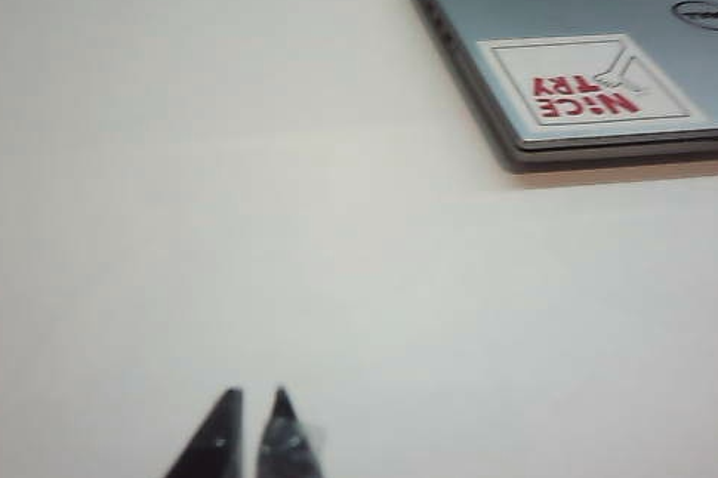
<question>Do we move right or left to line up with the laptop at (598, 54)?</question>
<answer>Right!</answer>
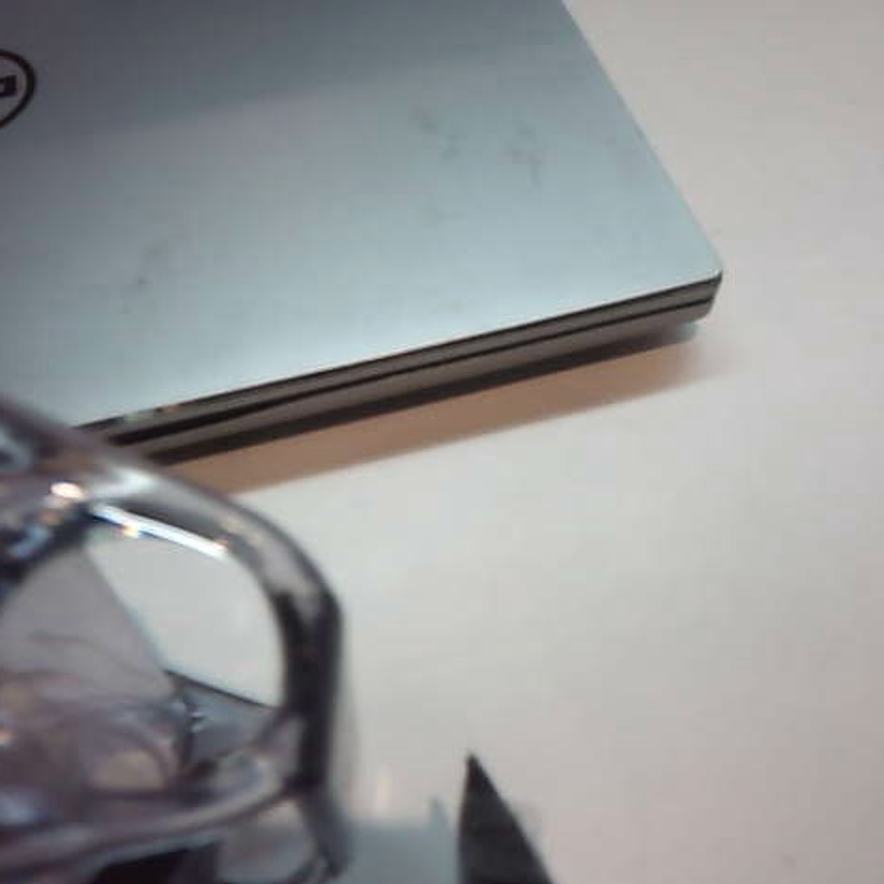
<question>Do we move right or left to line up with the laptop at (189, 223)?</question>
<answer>Left!</answer>
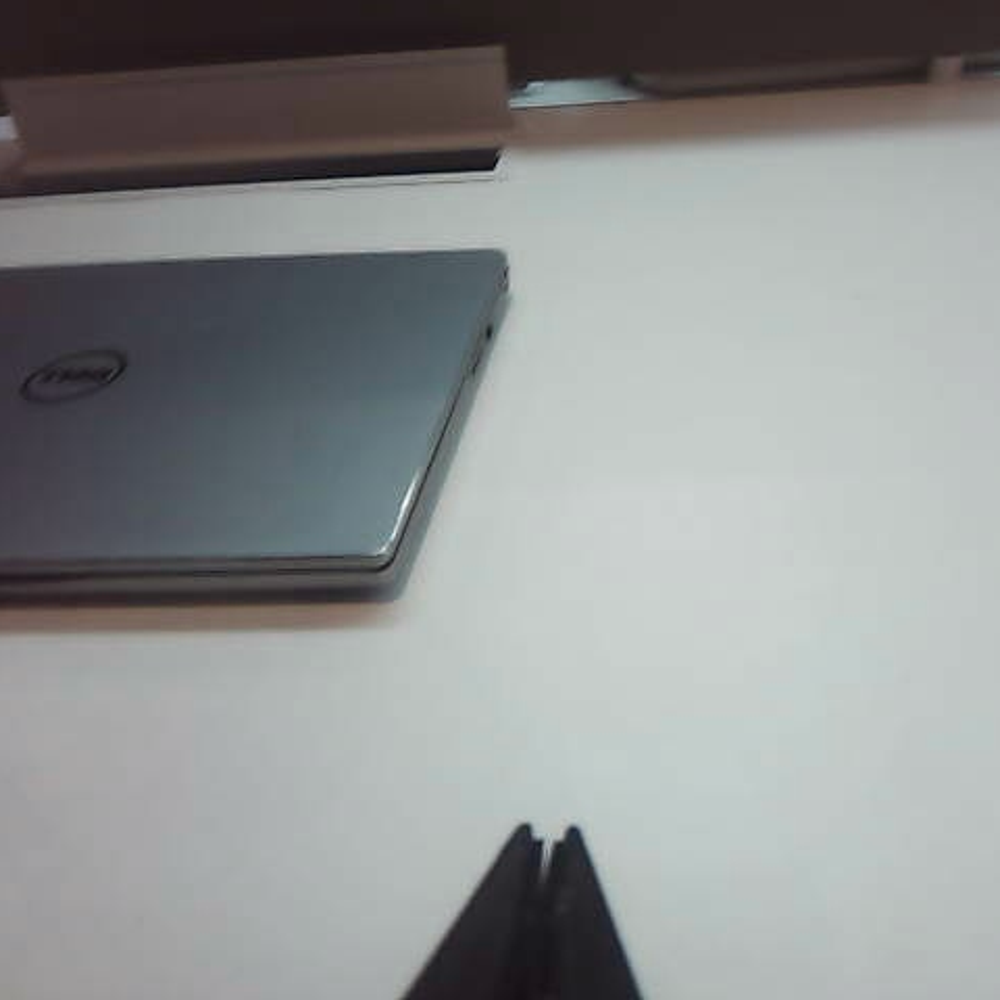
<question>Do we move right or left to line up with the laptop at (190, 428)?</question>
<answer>Left!</answer>
